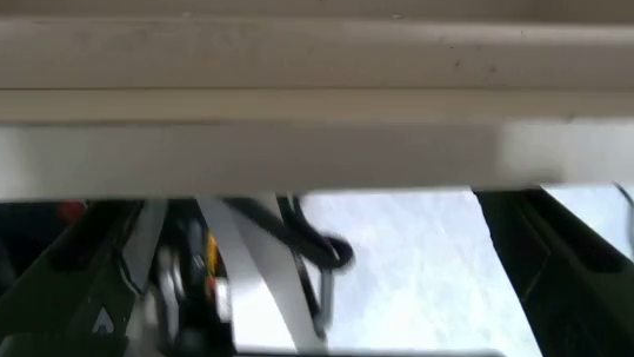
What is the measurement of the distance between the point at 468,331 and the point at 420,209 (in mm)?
433

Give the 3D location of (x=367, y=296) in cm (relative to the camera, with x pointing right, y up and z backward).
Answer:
(11.7, -27.8, -92.6)

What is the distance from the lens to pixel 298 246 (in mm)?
475

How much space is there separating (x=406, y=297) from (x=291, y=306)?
0.494m

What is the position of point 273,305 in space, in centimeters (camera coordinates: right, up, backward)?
(-5.9, -17.1, -51.8)

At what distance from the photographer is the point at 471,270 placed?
92.8 cm

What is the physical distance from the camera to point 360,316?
95.0 centimetres

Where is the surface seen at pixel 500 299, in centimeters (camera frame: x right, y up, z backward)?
(45.3, -30.1, -98.8)

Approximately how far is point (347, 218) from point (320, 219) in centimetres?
5.6

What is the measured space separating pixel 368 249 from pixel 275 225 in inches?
17.34

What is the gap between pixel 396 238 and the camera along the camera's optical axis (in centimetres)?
84.9

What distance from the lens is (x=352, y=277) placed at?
34.96 inches

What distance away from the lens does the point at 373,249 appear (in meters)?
0.856

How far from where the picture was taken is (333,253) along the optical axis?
0.503 m

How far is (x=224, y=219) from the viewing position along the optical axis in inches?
17.08

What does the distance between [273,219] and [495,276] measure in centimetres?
70.9

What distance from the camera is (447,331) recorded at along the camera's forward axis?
1017 mm
